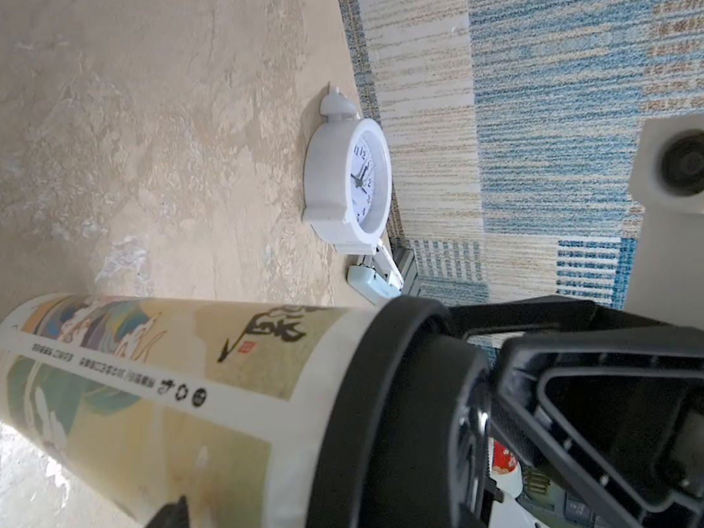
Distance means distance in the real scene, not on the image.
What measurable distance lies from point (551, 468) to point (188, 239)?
7.80 inches

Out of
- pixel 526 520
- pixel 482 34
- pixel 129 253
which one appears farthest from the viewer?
pixel 482 34

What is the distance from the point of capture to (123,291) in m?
0.21

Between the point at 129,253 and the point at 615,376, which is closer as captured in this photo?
the point at 615,376

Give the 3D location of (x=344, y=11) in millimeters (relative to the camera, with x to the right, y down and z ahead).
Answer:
(-12, -256, 483)

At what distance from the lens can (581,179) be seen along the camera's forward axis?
1.632 feet

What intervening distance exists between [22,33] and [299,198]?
0.20 m

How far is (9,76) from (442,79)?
420 millimetres

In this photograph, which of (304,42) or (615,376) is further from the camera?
(304,42)

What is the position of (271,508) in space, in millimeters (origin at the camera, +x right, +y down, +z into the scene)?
(-16, 45, 81)

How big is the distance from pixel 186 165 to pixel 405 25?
32.9 cm

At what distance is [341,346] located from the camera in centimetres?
9.3

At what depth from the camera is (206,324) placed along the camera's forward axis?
0.11m

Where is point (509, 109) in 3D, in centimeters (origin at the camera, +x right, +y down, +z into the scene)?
(16.2, -15.1, 47.9)

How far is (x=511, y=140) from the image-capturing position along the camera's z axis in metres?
0.50

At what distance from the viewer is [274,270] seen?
1.034 ft

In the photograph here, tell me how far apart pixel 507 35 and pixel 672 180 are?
0.31 metres

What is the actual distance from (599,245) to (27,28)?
0.57 m

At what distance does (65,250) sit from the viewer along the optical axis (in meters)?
0.18

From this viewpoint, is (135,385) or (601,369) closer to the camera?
(135,385)

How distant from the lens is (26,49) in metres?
0.16

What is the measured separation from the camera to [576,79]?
437 millimetres

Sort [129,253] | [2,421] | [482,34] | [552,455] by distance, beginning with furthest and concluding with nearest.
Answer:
[482,34], [129,253], [2,421], [552,455]
